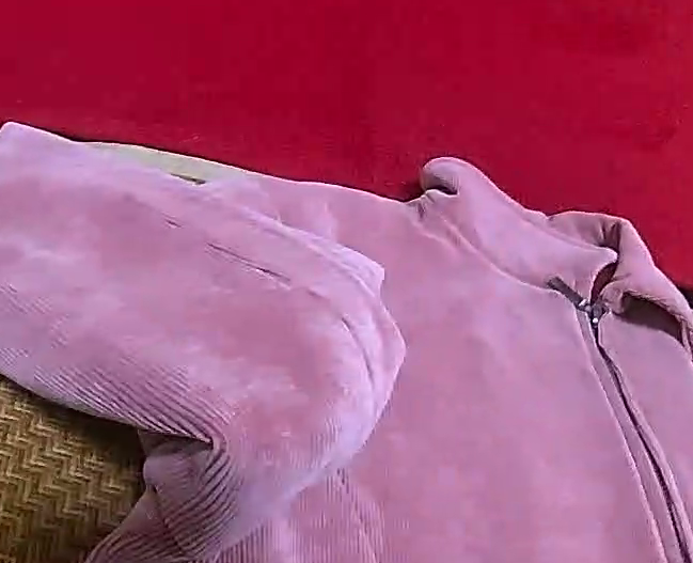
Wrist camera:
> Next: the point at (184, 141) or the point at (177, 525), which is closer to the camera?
The point at (177, 525).
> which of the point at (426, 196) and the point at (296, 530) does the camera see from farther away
The point at (426, 196).
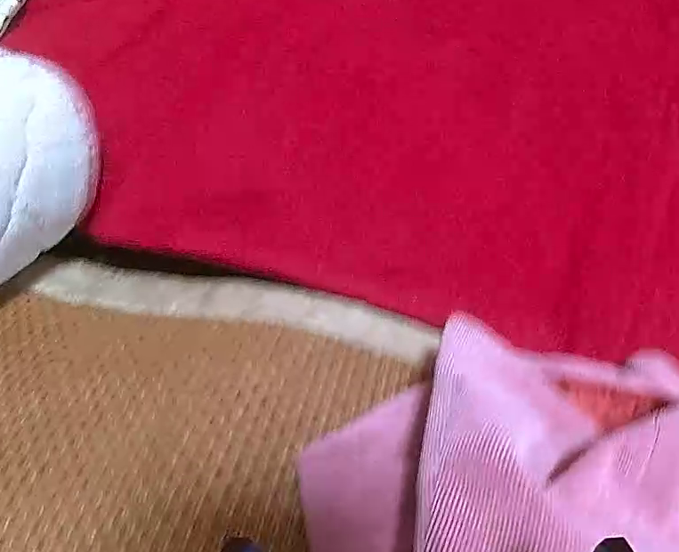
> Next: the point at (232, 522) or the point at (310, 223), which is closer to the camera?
The point at (232, 522).
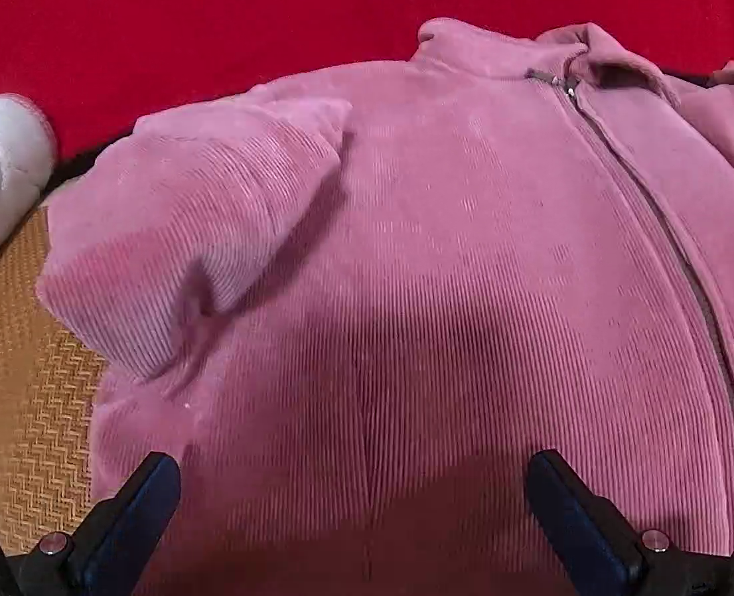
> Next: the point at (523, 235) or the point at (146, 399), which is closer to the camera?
The point at (146, 399).
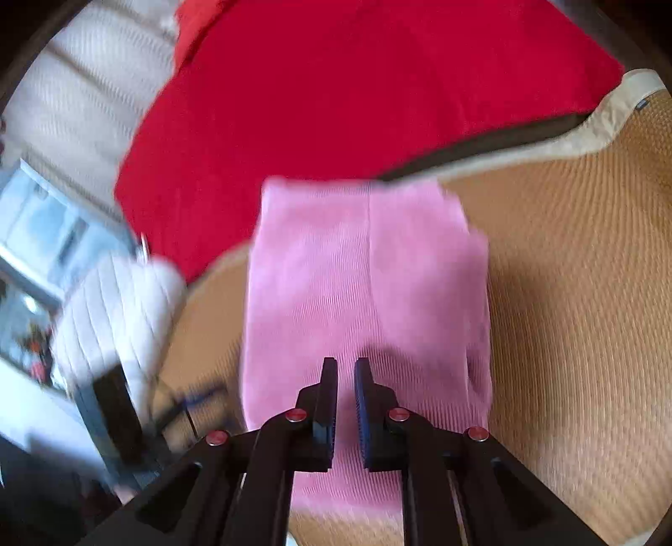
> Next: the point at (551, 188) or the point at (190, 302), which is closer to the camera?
The point at (551, 188).
